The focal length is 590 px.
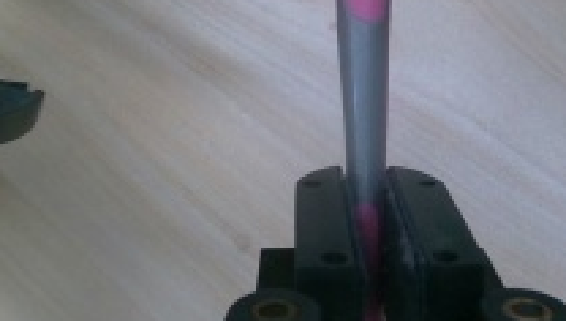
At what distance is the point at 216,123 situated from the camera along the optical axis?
0.225 m

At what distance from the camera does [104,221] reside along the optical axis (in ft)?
0.760

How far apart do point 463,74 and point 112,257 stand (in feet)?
0.477

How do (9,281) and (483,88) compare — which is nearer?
(483,88)

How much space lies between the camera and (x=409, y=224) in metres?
0.080

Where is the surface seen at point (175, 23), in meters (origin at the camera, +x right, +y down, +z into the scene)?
(-0.042, -0.054, 0.239)

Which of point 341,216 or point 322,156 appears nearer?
point 341,216

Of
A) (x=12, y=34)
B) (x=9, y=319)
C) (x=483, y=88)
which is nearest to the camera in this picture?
(x=483, y=88)

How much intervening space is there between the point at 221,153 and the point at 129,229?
0.153 ft

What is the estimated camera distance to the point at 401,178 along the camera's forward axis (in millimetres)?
91

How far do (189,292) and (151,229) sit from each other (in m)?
0.028

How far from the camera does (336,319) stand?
73 millimetres

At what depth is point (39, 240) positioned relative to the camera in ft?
0.785

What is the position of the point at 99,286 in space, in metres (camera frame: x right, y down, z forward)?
(-0.070, 0.048, 0.227)

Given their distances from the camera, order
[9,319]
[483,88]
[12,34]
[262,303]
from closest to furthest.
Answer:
[262,303], [483,88], [9,319], [12,34]

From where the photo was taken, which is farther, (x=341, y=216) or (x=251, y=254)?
(x=251, y=254)

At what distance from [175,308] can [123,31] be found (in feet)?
0.372

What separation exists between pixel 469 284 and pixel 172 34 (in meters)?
0.192

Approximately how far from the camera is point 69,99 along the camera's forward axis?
24.8 centimetres

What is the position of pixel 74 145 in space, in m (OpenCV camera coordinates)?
(-0.084, -0.006, 0.243)

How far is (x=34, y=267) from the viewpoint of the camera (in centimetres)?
23.8

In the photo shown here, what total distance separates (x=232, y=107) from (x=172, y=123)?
0.082 ft

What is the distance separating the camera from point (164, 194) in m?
0.226
